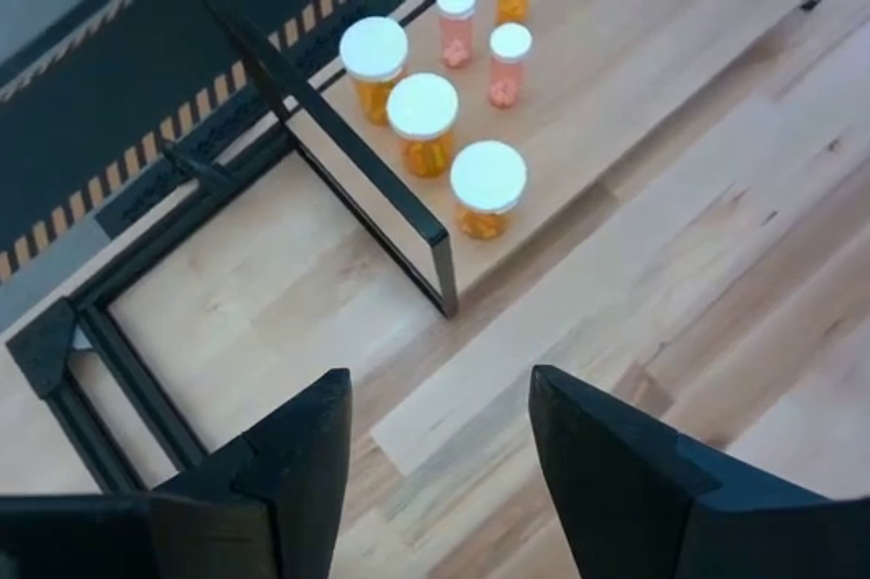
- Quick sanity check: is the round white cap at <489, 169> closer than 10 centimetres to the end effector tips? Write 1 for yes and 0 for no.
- 0
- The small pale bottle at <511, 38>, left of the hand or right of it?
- Right
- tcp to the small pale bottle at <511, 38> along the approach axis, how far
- 28.3 centimetres
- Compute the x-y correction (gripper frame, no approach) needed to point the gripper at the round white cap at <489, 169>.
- Right: 4.9 centimetres; up: 2.0 centimetres
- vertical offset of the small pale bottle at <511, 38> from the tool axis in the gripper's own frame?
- Up: 9.8 centimetres
